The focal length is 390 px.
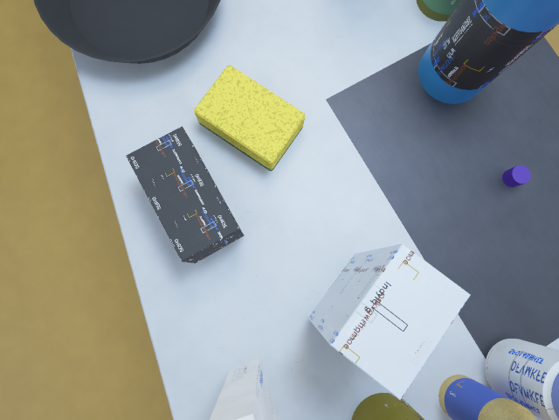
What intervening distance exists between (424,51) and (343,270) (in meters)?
0.315

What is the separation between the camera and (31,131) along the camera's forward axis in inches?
50.69

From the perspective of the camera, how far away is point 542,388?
1.177 ft

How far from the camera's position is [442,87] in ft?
1.588

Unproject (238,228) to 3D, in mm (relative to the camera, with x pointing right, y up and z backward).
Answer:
(-43, -20, -404)

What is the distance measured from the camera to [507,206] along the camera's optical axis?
492 millimetres

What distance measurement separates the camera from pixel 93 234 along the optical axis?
48.79 inches

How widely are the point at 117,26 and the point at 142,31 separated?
3.4cm

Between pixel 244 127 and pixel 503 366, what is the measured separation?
39.2cm

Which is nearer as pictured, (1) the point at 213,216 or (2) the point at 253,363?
(1) the point at 213,216

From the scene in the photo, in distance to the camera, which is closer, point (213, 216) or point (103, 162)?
point (213, 216)

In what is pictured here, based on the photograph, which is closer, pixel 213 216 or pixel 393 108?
pixel 213 216

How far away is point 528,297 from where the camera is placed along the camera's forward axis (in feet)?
1.556

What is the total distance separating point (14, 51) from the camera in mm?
1331

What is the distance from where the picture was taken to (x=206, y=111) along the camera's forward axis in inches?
18.15

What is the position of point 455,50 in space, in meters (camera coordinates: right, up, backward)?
(0.194, 0.175, -0.426)

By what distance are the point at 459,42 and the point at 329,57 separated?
0.542 ft

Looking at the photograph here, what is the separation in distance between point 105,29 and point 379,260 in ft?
1.510

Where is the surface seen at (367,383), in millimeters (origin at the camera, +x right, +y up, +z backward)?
(103, -204, -455)

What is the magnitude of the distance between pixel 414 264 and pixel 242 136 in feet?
0.823

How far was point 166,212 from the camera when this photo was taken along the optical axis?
405 mm

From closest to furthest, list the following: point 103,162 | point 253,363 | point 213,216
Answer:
1. point 213,216
2. point 253,363
3. point 103,162

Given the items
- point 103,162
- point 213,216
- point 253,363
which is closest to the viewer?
point 213,216
